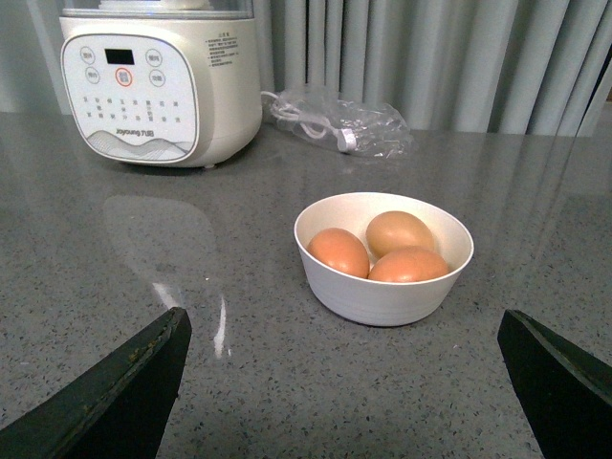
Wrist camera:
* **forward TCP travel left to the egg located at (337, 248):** 5.4 in
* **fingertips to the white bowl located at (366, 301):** 5.0 in
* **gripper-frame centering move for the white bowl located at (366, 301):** right by 1.1 in / down by 3.0 in
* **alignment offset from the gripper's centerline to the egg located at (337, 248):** right by 0.4 in / down by 2.5 in
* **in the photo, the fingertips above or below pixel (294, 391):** above
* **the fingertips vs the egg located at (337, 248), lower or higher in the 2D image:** lower
